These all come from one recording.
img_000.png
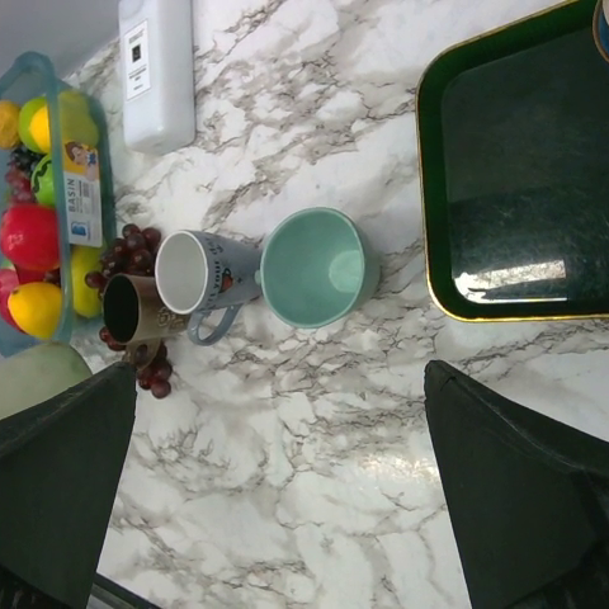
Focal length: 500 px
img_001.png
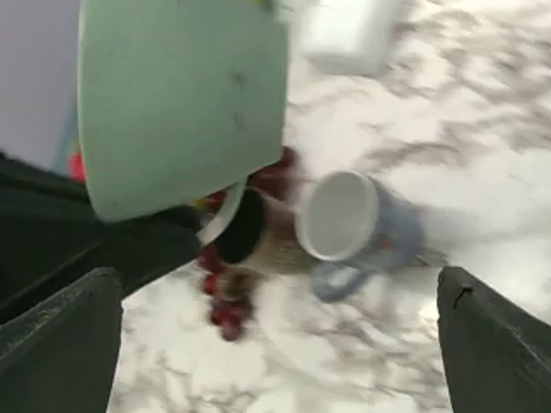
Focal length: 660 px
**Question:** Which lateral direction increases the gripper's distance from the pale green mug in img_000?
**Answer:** right

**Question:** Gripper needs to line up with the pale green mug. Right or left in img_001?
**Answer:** left

